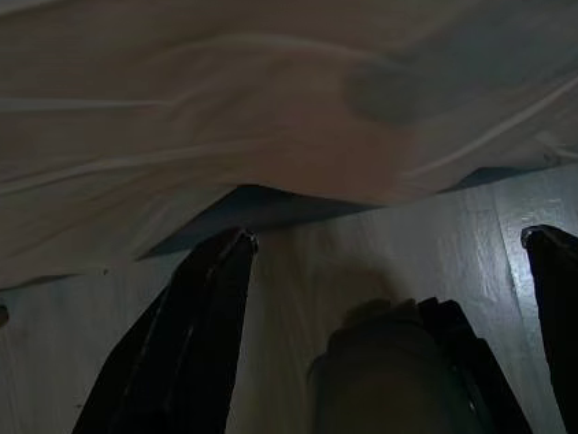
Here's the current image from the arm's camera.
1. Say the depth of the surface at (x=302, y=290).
53.5 cm.
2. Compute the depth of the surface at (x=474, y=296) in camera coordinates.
50.0 cm.
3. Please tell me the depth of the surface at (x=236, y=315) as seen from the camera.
10.3 cm.
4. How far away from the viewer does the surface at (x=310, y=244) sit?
53.9 cm.
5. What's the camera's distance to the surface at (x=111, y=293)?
57.9 cm.
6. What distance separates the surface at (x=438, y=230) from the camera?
51.2 cm.
